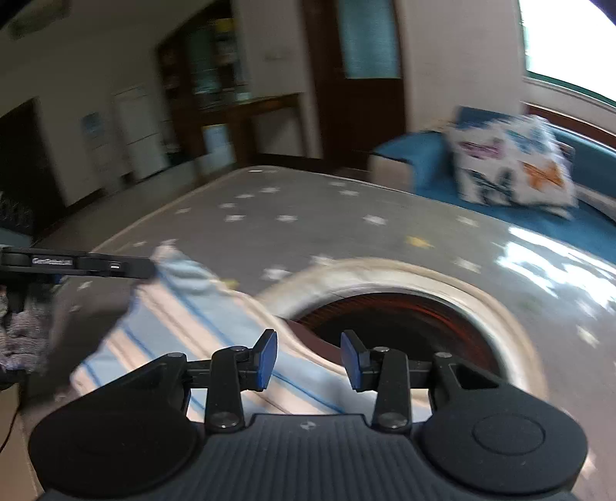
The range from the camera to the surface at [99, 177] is 133.5in.
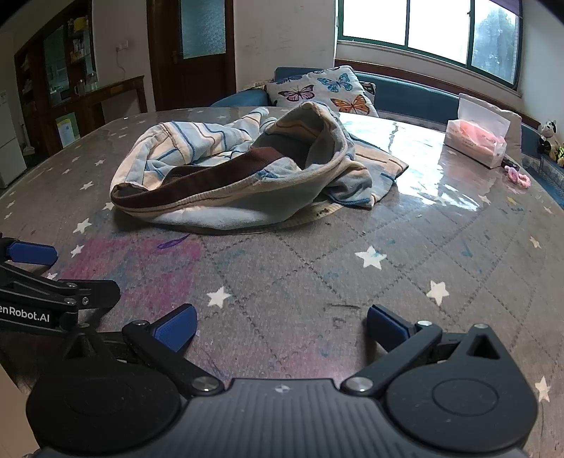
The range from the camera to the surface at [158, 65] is 71.3in.
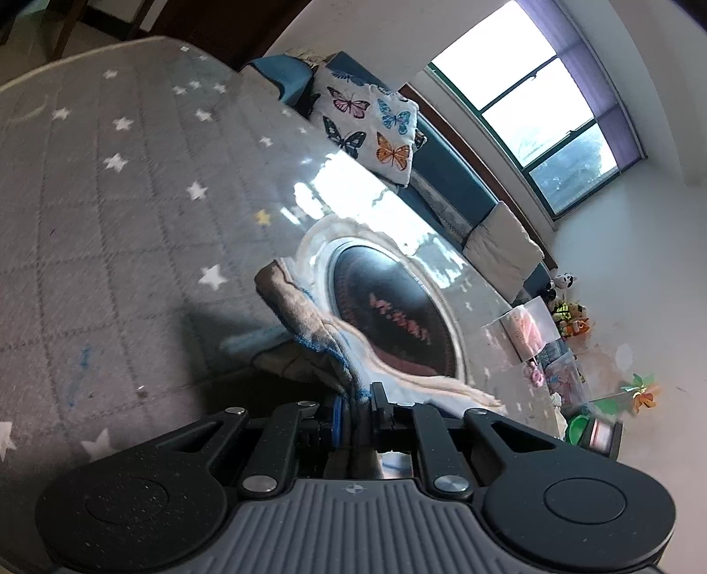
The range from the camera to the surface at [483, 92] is 81.3in.
